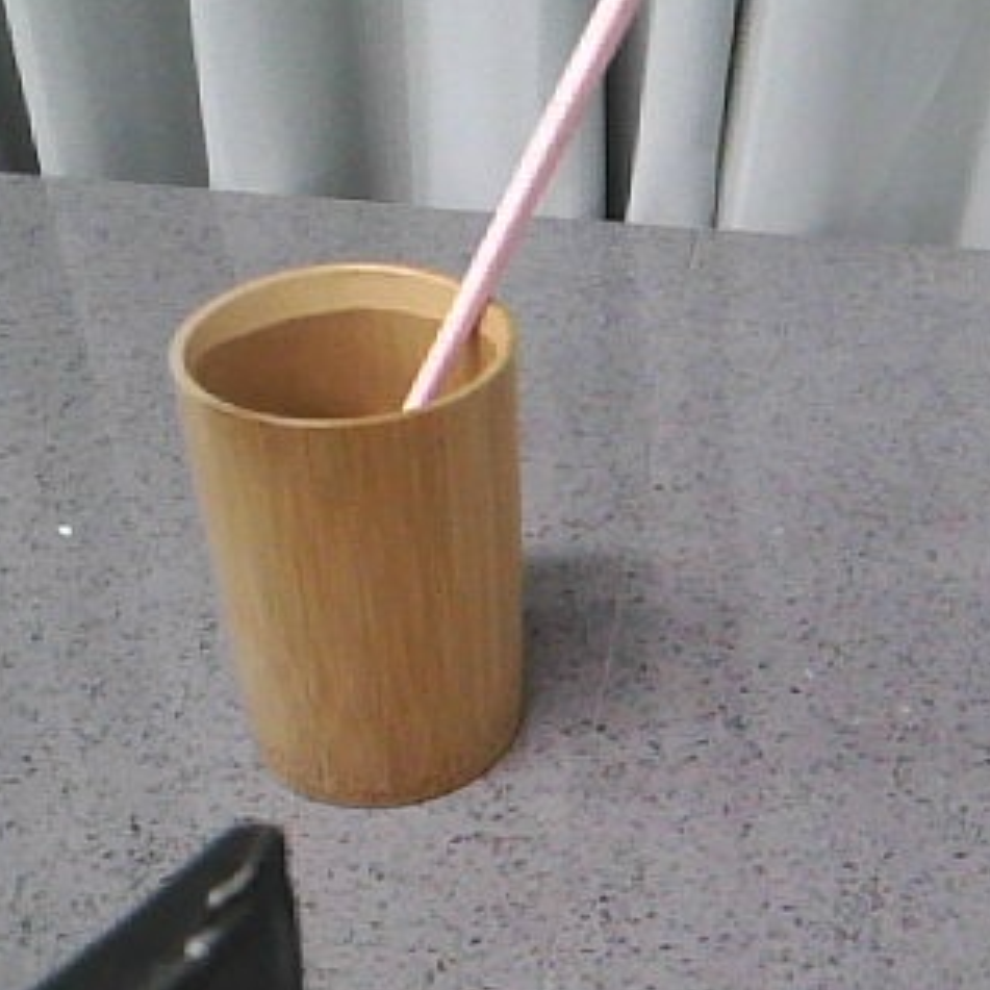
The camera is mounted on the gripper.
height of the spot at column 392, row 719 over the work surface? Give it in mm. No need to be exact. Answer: 36 millimetres.
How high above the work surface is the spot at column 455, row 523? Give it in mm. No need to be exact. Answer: 95 millimetres.
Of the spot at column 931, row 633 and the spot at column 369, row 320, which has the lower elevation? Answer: The spot at column 931, row 633.
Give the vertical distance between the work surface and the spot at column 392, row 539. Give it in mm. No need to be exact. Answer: 96 millimetres.
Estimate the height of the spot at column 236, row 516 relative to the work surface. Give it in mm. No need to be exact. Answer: 98 millimetres.
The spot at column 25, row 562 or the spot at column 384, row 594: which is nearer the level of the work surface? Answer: The spot at column 25, row 562.
